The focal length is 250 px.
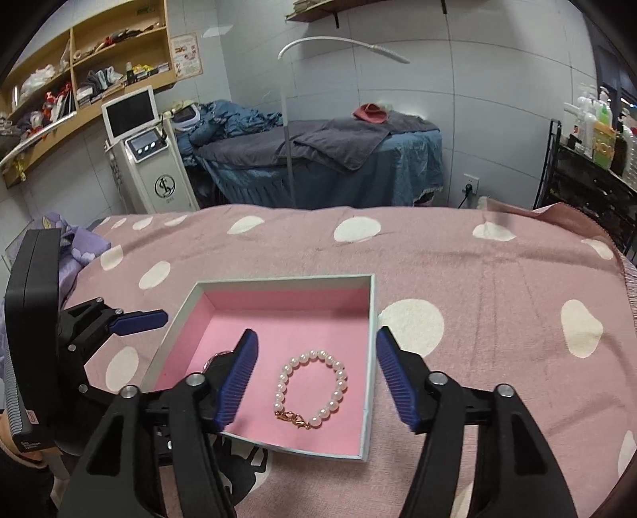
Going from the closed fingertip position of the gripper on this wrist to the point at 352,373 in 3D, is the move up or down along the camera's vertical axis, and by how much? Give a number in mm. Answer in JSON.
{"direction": "down", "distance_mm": 51}

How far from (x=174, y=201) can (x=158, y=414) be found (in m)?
1.487

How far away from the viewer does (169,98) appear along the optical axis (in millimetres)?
1642

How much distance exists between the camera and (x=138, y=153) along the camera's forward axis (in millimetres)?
952

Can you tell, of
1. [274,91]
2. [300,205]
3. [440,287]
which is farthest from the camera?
[274,91]

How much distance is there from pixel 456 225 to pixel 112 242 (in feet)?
2.507

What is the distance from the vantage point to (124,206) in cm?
117.6

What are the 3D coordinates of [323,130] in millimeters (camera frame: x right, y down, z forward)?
(17, -498, 781)

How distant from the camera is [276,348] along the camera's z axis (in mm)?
227

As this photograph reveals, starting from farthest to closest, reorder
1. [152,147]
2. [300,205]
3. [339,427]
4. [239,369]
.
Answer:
1. [152,147]
2. [300,205]
3. [339,427]
4. [239,369]

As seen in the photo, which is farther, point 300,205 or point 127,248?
point 300,205

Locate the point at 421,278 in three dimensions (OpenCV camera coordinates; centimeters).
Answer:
(11.0, 1.1, 24.5)

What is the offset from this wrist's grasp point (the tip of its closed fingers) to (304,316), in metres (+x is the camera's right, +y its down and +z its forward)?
(-0.015, 0.013, 0.119)

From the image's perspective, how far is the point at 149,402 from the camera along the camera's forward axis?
0.065 m

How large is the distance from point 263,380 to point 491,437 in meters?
0.192

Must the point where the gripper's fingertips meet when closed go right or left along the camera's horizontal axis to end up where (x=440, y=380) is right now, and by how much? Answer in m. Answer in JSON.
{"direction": "right", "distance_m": 0.042}

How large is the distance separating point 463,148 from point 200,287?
48.75 inches

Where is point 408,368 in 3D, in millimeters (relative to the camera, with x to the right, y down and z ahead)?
(35, 38, 84)

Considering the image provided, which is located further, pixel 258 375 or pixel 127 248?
pixel 127 248

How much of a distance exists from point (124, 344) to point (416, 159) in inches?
36.31

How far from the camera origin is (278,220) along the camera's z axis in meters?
0.405

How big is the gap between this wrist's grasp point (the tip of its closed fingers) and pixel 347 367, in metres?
0.086

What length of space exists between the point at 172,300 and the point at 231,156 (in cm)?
115.0

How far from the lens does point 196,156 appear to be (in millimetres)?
1516

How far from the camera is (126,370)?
21.4cm

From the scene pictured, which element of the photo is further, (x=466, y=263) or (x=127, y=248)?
(x=127, y=248)

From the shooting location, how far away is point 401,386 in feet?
0.268
